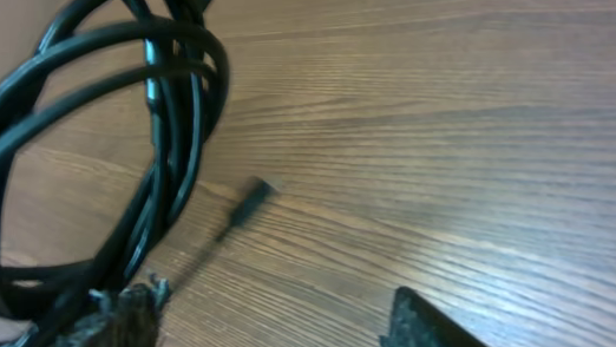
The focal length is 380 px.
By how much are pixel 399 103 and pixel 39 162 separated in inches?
23.36

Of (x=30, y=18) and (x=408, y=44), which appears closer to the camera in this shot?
(x=408, y=44)

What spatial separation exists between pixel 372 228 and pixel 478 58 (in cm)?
18.6

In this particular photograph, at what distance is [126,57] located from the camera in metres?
0.629

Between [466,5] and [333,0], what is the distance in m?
0.159

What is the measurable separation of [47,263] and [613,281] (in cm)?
60.0

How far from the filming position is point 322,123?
1.323 ft

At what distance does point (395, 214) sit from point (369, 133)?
85 mm

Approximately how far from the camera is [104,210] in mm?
491

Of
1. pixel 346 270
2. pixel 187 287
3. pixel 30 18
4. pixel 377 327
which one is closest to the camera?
pixel 377 327

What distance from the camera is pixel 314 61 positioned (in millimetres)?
443

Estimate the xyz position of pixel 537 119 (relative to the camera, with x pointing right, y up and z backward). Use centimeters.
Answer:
(18.3, 4.3, -31.8)

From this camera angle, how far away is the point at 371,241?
332 millimetres

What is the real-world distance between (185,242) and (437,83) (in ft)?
1.001

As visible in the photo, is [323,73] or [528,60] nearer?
[528,60]

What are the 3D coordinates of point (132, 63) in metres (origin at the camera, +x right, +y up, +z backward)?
(-0.293, 0.185, -0.614)

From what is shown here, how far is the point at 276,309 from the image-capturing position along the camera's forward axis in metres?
0.341

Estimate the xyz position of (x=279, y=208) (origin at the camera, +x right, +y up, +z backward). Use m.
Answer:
(-0.029, -0.035, -0.383)

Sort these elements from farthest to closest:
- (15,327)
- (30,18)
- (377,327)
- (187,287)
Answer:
(30,18), (15,327), (187,287), (377,327)

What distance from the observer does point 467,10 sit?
38.7 centimetres

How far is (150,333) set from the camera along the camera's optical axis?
8.3cm

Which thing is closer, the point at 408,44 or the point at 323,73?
the point at 408,44

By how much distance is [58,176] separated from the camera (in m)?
0.570
